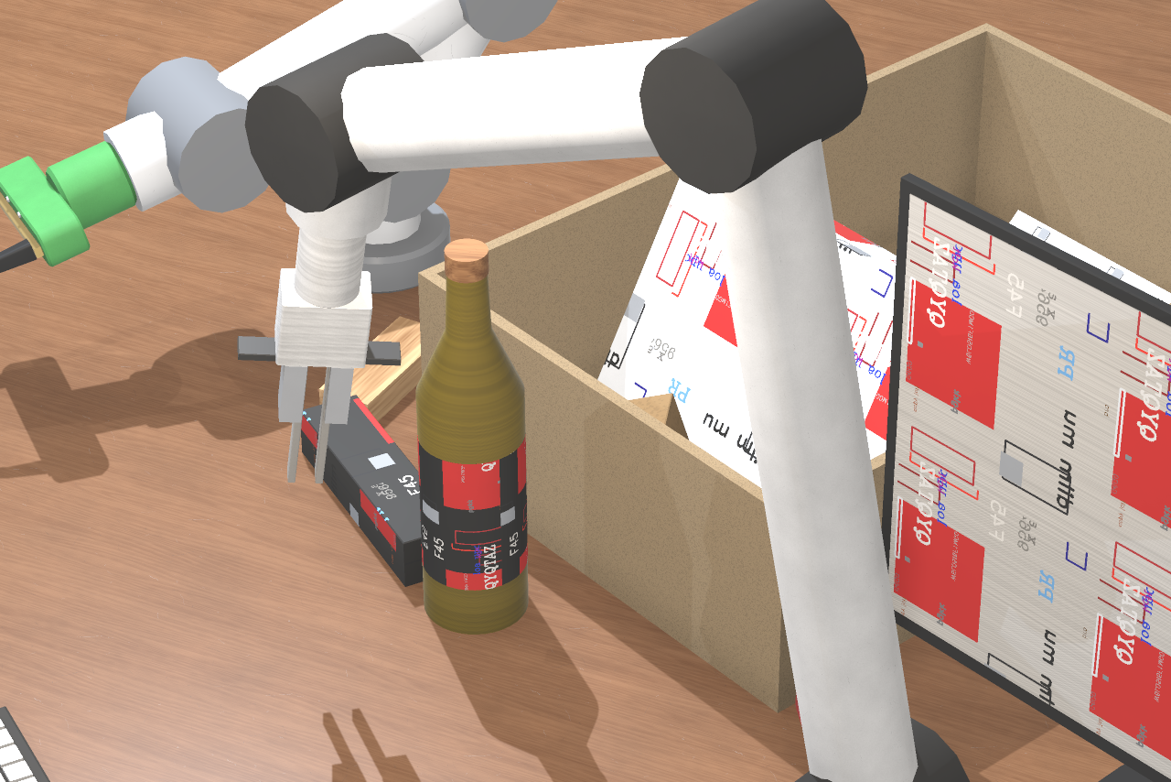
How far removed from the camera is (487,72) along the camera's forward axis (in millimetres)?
2039

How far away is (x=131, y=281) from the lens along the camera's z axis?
9.413 feet

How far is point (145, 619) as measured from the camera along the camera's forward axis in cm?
249.3

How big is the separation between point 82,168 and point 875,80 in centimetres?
64.3

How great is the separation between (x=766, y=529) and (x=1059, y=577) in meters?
0.22

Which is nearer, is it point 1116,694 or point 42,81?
point 1116,694

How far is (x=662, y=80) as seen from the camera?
6.194 ft

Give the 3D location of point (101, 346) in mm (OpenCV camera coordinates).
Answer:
(-392, -36, 2788)

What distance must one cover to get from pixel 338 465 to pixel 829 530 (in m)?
0.69

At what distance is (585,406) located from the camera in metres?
2.45

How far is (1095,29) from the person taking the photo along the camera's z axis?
126.94 inches

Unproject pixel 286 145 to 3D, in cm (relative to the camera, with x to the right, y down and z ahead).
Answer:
(-18.7, -15.3, 215.4)

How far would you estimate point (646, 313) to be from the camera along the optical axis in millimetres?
2642

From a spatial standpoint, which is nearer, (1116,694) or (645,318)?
(1116,694)

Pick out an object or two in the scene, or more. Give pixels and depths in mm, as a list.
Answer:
- box (371, 484): 2559 mm

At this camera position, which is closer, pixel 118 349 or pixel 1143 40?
pixel 118 349

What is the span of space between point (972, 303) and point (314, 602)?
593 millimetres

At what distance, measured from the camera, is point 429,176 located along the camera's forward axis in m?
2.82
